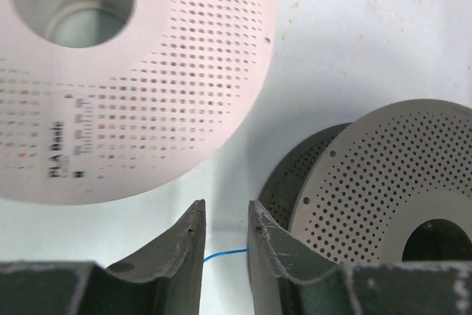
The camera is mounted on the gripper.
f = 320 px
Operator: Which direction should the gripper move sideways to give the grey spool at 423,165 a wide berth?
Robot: left
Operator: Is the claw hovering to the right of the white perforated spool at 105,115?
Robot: yes
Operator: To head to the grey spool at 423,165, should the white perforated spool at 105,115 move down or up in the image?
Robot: down
